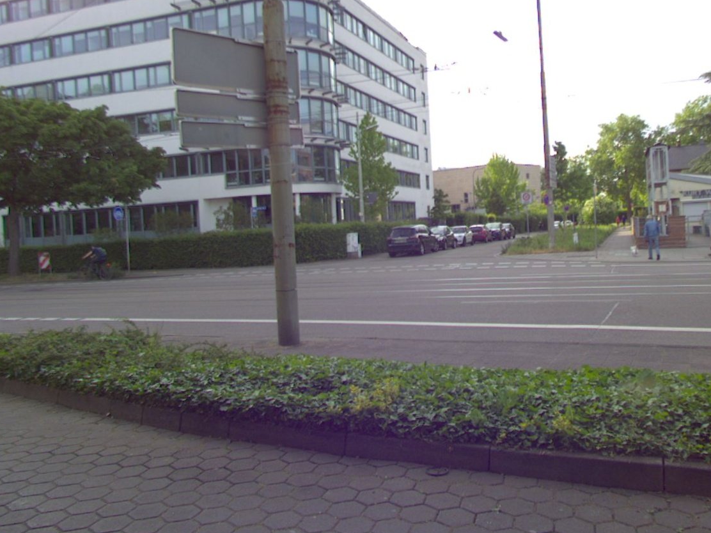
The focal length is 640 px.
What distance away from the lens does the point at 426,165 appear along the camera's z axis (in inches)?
2849

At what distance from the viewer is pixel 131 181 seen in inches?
1238

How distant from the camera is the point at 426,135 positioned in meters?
72.7

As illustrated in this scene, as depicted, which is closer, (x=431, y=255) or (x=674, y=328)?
(x=674, y=328)

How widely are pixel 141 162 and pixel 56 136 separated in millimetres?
4237

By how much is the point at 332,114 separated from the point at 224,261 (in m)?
14.7

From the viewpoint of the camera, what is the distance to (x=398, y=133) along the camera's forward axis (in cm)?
6379

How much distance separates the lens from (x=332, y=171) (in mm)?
43332

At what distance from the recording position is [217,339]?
1122 cm

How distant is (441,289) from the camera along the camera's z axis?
17.0 meters

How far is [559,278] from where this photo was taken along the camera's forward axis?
18.1 meters

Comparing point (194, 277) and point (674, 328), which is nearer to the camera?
point (674, 328)

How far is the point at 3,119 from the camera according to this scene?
101ft

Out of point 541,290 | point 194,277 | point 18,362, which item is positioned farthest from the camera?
point 194,277

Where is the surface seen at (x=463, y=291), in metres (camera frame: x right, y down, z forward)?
(2.79, 0.62, 16.20)

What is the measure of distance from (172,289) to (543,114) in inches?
718

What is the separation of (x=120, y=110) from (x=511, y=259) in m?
30.8

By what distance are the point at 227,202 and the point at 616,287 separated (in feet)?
108

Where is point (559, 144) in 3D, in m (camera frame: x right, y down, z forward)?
(12.63, -7.29, 38.13)

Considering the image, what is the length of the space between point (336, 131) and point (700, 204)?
25.1m

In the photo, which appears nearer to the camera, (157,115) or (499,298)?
(499,298)

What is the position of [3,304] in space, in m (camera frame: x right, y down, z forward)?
(-11.26, 1.16, 21.85)

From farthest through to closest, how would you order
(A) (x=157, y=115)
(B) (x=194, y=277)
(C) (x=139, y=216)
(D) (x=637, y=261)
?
(C) (x=139, y=216)
(A) (x=157, y=115)
(B) (x=194, y=277)
(D) (x=637, y=261)
